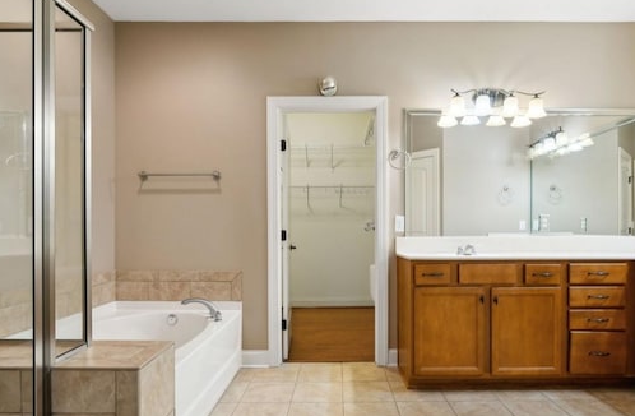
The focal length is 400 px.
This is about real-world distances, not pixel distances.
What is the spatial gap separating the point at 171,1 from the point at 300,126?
8.67 ft

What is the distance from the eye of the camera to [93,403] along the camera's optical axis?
1.24 metres

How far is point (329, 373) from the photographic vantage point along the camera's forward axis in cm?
284

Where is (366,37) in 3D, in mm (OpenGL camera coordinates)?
(372, 1265, -3076)

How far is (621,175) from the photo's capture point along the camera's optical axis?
9.62ft

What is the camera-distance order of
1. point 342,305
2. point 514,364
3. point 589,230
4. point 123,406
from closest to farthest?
point 123,406 < point 514,364 < point 589,230 < point 342,305

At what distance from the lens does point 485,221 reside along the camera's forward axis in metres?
2.96

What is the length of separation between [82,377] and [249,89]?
7.64ft

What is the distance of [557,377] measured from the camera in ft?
7.94

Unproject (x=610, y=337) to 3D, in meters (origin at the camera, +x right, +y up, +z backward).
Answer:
(1.85, -0.82, -2.42)

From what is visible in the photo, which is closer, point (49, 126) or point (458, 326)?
point (49, 126)

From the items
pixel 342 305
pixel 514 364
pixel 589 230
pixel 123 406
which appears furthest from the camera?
pixel 342 305

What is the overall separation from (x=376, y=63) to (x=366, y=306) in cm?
320

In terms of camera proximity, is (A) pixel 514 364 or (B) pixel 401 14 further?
(B) pixel 401 14

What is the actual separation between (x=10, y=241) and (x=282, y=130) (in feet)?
6.45

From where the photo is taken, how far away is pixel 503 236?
9.61ft

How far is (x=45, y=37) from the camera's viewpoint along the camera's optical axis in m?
1.37

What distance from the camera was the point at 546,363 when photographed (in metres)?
2.42

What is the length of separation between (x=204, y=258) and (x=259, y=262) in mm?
412

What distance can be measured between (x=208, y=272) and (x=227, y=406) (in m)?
1.02

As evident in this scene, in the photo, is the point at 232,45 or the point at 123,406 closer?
the point at 123,406

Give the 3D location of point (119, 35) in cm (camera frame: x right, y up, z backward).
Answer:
(-147, 128, -316)

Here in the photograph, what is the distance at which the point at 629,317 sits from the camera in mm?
2434
